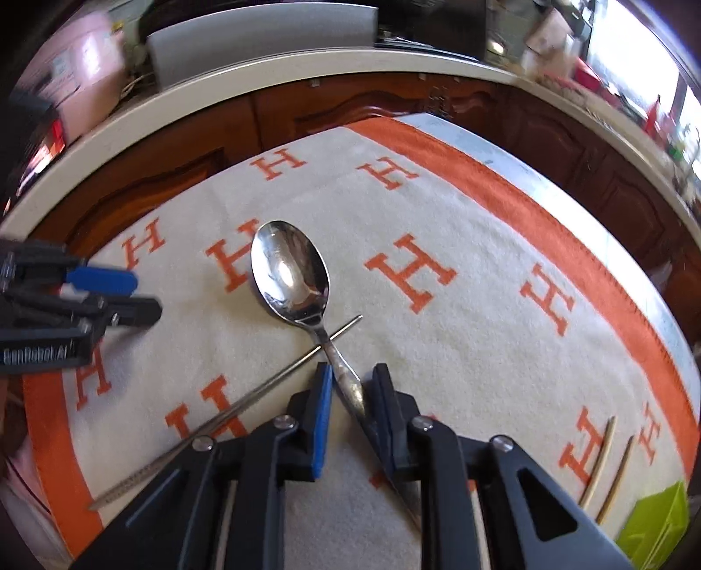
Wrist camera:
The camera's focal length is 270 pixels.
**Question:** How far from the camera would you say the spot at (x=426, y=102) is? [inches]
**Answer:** It's roughly 16.8 inches from the lens.

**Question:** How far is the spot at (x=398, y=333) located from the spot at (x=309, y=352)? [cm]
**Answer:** Roughly 4.8 centimeters in a straight line.

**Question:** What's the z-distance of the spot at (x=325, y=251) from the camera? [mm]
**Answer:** Its depth is about 171 millimeters.

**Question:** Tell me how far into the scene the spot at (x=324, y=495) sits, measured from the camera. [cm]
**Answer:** Maybe 9.9 centimeters.

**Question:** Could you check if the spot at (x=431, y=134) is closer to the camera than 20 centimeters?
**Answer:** no

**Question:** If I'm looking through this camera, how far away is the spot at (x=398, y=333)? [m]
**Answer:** Depth: 0.143 meters.

